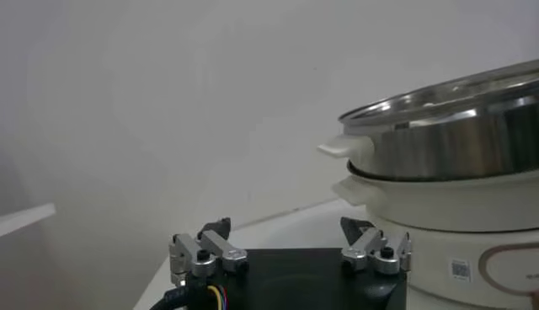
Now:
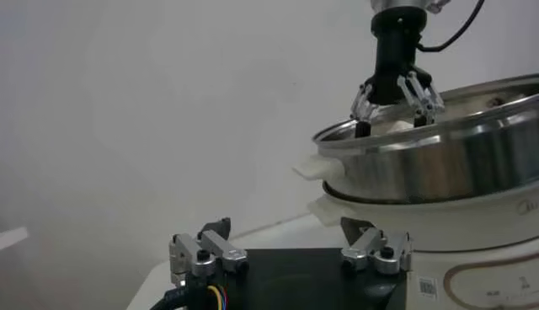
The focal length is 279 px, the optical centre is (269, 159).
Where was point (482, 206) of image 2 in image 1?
[523, 184]
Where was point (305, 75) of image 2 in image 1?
[326, 62]
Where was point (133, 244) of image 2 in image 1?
[154, 229]
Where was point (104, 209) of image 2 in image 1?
[126, 194]
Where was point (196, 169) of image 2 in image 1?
[216, 156]
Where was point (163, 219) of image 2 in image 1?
[183, 205]
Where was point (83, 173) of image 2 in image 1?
[107, 158]
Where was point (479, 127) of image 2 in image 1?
[521, 100]
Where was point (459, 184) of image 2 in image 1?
[497, 159]
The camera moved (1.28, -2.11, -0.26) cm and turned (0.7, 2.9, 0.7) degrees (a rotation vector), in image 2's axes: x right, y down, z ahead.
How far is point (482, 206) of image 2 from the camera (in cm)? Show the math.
Same point in image 1: (523, 184)
Lens distortion: small
Without the rotation = (523, 184) rotated by (-0.7, -2.9, -0.7) degrees = (499, 183)
Disparity in y = 183 − 206 = -23 px
Pixels from centre = 183 − 159 = 24 px
Depth = (focal length × move down − pixels from centre × move ahead) ÷ disparity = (279 × (-2.11) − 24 × (-0.26)) ÷ (-23) = (-588.69 − (-6.24)) ÷ (-23) = -582.45 ÷ (-23) = 25.3 cm
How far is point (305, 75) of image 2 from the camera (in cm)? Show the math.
Same point in image 1: (326, 62)
Lens distortion: small
Without the rotation = (326, 62) rotated by (-0.7, -2.9, -0.7) degrees = (310, 66)
Disparity in y = 66 − 75 = -9 px, too small to triangulate
Estimated depth ≈ 67.5 cm
